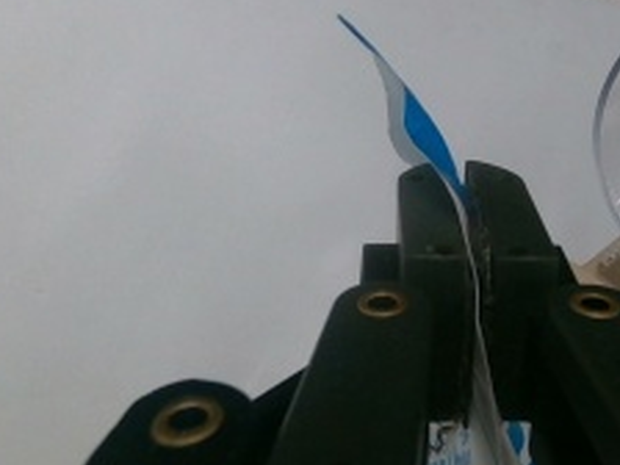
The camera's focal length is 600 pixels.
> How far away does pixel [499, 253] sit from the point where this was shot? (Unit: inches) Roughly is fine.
Estimated at 3 in.
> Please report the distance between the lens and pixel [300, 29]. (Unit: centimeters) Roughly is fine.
About 31 cm.
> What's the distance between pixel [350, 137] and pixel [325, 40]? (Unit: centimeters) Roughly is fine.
Roughly 6 cm in a straight line.
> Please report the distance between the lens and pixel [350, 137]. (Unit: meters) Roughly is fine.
Roughly 0.28 m from the viewpoint.
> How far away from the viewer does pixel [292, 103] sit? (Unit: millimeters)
I'd estimate 290 mm.
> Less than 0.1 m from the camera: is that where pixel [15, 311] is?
no
